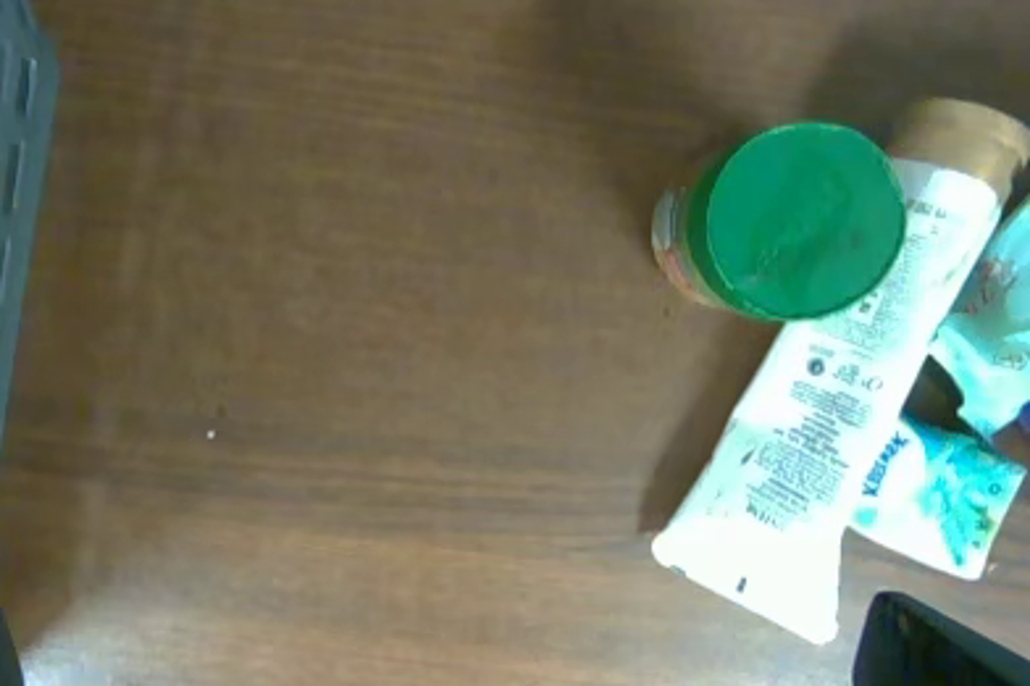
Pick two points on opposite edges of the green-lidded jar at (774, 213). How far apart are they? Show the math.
Actual size ≈ 6.0 cm
Edge pixels: (742, 149), (824, 313)
Size in the image = sqrt((824 - 742)^2 + (313 - 149)^2) = 183 px
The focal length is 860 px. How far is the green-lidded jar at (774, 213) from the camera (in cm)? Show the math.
Distance from the camera = focal length * actual size / size in the image = 860 * 6.0 / 183 = 28.2 cm
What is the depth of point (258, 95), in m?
0.359
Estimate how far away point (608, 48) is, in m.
0.354
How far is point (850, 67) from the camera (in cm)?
35.3
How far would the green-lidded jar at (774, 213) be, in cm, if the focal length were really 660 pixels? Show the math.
Distance from the camera = focal length * actual size / size in the image = 660 * 6.0 / 183 = 21.6 cm
